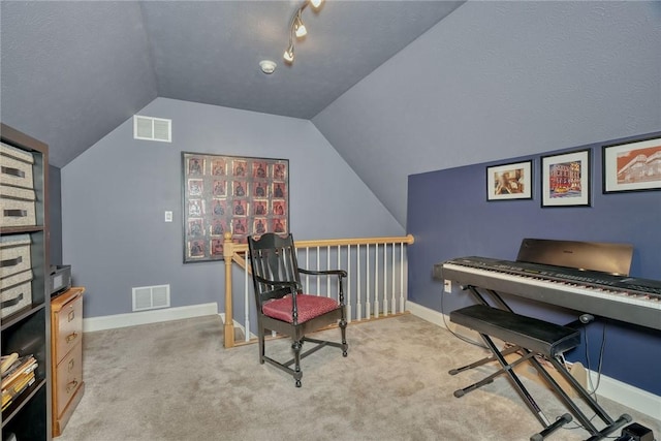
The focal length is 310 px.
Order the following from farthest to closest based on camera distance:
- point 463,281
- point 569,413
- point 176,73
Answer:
point 176,73, point 463,281, point 569,413

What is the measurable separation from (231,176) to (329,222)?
4.75 ft

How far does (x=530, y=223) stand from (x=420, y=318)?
1593 millimetres

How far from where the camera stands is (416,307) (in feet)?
12.0

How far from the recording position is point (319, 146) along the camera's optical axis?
14.2 feet

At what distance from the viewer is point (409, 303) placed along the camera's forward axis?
149 inches

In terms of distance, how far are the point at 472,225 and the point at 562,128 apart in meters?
1.13

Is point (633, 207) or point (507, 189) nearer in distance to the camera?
point (633, 207)

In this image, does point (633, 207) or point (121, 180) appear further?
point (121, 180)

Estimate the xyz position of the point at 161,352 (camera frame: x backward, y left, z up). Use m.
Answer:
(-2.71, 1.45, -1.14)

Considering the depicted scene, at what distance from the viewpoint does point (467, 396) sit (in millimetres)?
2035

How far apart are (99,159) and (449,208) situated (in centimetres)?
365

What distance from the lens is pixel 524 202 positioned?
258 cm

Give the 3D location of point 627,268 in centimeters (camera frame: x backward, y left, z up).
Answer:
(-183, -173, -28)

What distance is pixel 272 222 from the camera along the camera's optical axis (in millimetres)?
4031

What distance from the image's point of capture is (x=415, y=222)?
12.2 feet

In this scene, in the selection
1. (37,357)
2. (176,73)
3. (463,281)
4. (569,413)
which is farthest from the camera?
(176,73)

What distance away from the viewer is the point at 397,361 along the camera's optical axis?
8.20ft

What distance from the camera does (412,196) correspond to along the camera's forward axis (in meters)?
3.70

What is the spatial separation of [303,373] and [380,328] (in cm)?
113

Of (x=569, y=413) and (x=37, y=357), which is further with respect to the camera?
(x=569, y=413)

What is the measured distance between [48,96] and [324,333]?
2.80 meters

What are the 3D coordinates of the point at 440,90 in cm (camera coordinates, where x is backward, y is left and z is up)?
(-250, -87, 103)
